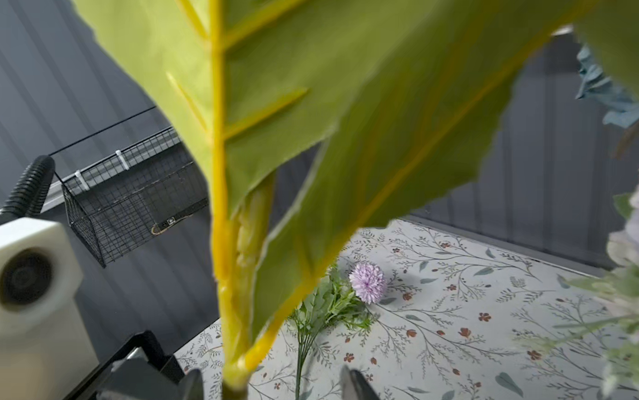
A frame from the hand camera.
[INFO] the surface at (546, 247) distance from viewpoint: 23.8in
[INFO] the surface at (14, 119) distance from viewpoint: 17.1in
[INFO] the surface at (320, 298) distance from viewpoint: 21.2in
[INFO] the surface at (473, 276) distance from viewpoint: 22.9in
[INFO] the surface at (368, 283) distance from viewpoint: 20.0in
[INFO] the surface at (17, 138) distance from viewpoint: 17.4in
